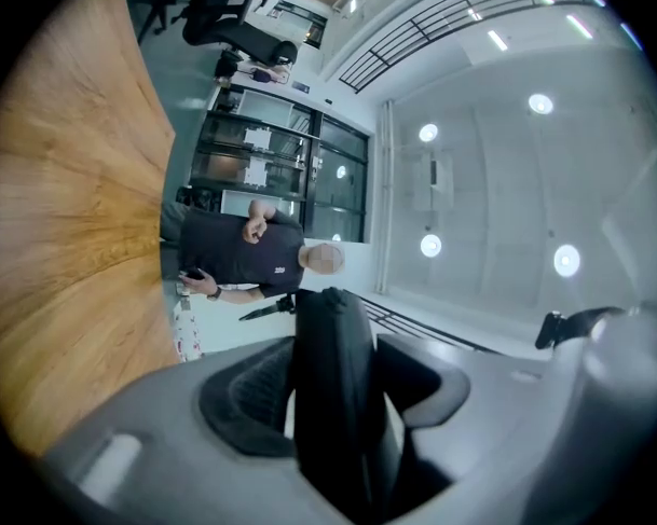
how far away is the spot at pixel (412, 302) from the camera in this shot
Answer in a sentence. From the viewpoint of this photo, the spot at pixel (412, 302) is 3.51 metres away.
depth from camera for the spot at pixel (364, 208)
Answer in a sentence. The camera sees the spot at pixel (364, 208) at a depth of 4.13 metres.
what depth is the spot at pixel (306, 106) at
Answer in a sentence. The spot at pixel (306, 106) lies at roughly 2.73 metres from the camera.
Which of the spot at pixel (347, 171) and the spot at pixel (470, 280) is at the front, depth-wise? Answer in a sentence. Looking at the spot at pixel (347, 171) and the spot at pixel (470, 280), what sits nearer the lens is the spot at pixel (470, 280).
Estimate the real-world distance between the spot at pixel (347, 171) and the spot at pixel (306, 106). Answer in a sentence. The Euclidean distance from the spot at pixel (347, 171) to the spot at pixel (306, 106) measures 1.84 metres.
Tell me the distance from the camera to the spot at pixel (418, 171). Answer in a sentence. The camera sees the spot at pixel (418, 171) at a depth of 3.32 metres.
